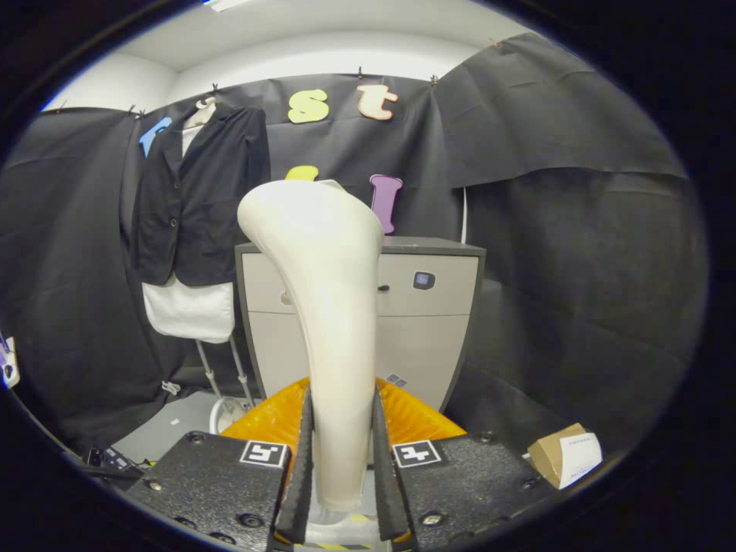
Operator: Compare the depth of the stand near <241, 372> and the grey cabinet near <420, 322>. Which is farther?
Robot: The stand
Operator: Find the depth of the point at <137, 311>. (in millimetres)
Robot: About 949 mm
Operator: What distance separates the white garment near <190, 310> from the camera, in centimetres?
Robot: About 52.1 cm
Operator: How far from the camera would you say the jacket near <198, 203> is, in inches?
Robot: About 19.8 in
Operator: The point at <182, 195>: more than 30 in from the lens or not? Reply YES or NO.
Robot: NO
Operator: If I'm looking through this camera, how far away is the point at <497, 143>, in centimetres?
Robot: About 66.8 cm
